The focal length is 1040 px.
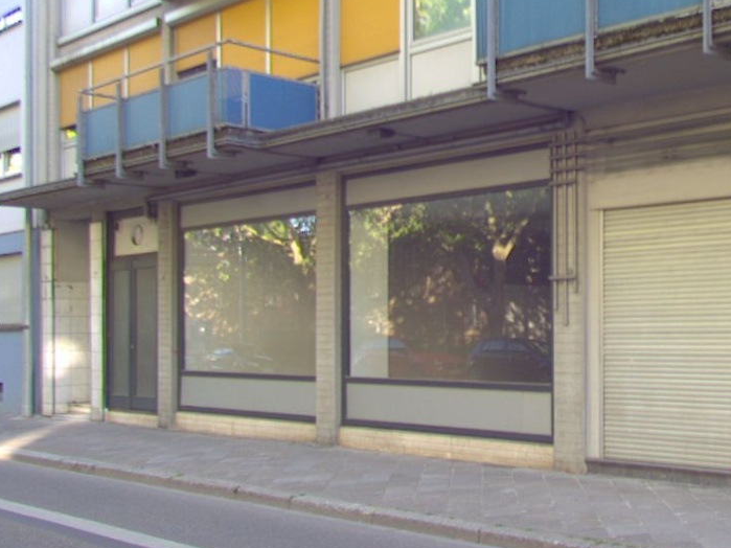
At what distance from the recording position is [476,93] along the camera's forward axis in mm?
10156

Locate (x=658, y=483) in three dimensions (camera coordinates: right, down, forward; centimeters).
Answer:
(274, 191, 945)

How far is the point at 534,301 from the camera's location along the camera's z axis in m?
21.6

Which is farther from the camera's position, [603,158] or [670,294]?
[603,158]

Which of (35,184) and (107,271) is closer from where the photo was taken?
(107,271)

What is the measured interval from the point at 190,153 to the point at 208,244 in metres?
3.63

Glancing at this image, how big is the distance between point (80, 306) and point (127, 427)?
3267 mm

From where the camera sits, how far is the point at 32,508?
10372mm

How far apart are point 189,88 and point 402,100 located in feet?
8.78

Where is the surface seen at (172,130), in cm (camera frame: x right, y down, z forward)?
(-234, -173, 1364)

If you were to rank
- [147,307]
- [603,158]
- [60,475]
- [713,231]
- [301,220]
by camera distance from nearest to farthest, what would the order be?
[713,231] < [603,158] < [60,475] < [301,220] < [147,307]

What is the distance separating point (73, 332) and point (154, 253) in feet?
11.5

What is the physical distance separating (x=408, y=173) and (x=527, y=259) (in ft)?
31.5

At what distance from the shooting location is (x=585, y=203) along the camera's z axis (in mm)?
10270

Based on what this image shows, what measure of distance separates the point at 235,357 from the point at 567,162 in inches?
321

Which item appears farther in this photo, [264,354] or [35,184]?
[35,184]

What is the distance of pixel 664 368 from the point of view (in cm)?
956

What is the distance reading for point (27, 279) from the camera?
19736 millimetres

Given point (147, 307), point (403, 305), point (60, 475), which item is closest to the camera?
point (60, 475)

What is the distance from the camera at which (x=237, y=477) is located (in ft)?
37.2

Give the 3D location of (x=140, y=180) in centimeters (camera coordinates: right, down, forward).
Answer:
(-298, -122, 1493)

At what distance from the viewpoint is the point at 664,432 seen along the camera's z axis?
9.50 metres

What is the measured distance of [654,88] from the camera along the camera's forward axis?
30.5 feet
